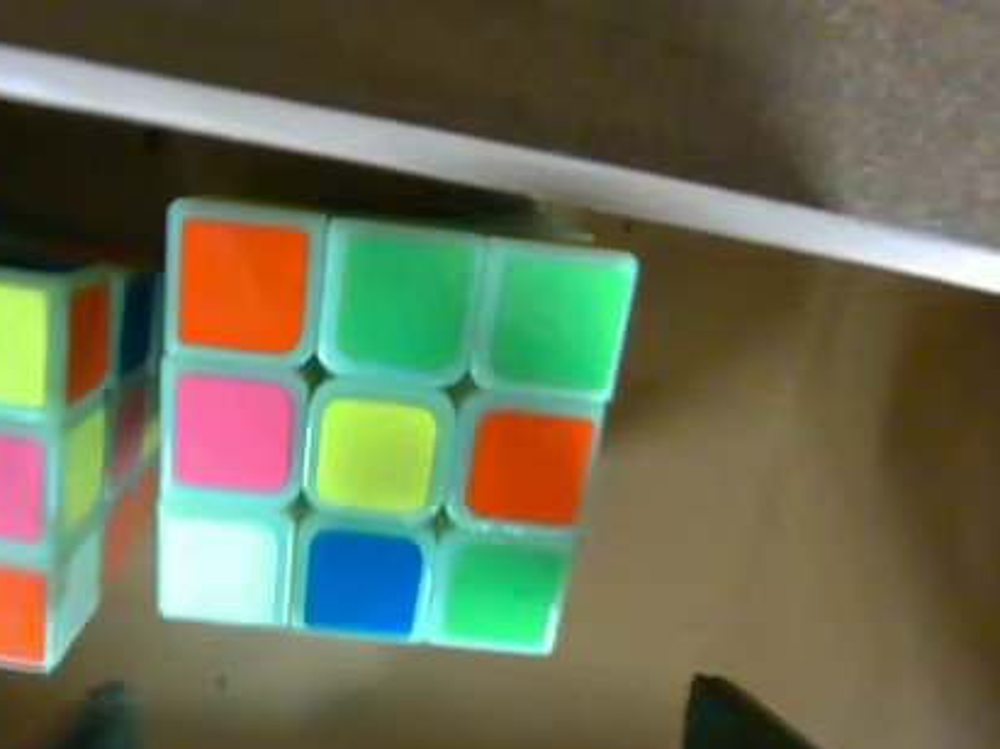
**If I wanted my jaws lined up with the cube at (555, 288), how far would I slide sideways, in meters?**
0.020m to the right

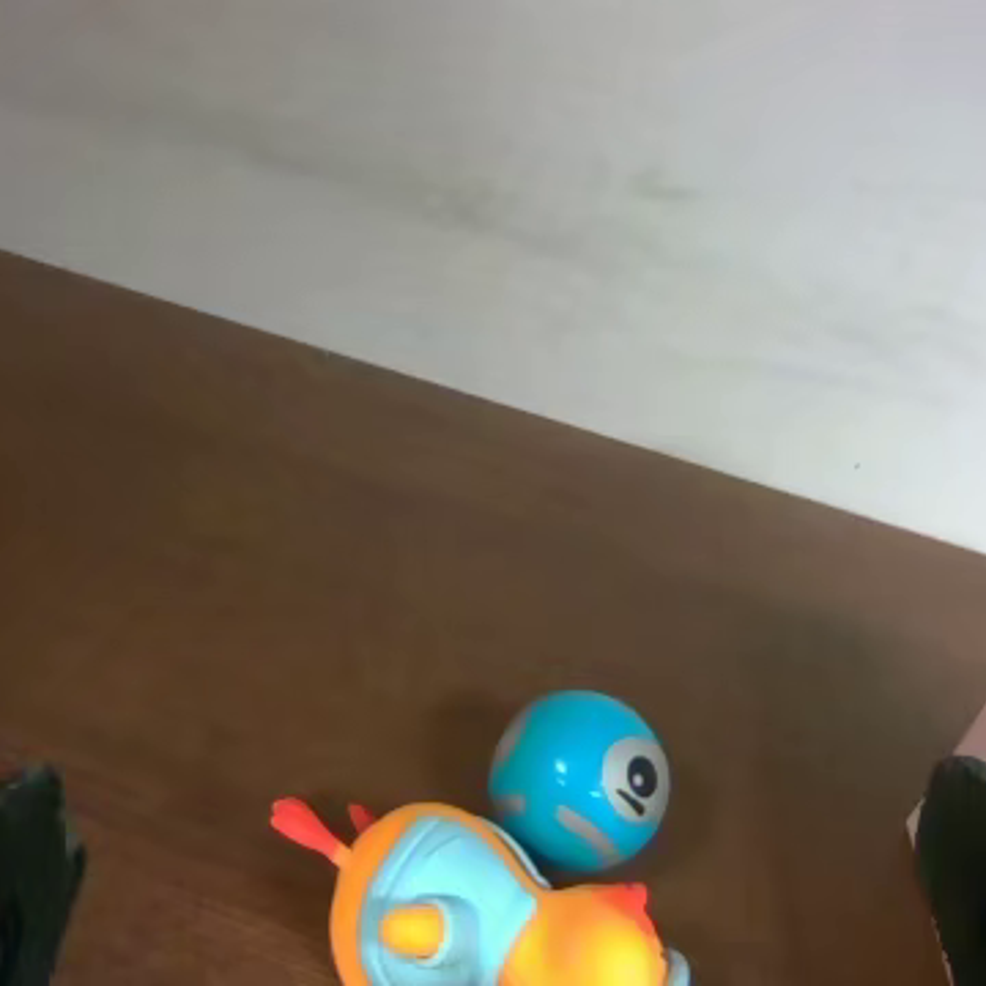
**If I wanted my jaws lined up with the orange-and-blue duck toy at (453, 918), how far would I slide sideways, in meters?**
0.013m to the left

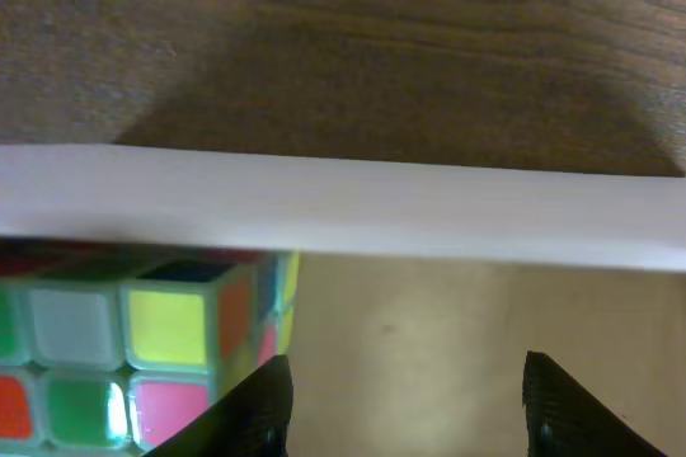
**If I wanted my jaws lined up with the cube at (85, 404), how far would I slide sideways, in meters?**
0.070m to the left

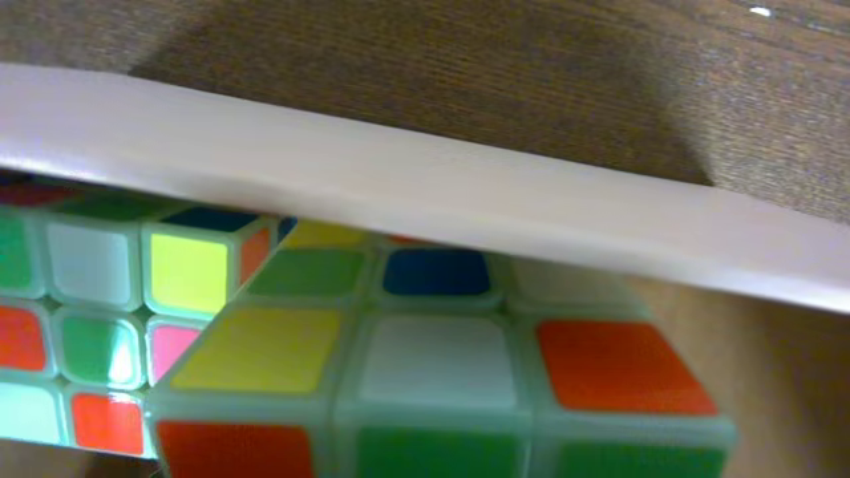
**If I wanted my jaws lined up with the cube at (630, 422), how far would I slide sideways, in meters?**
0.025m to the right

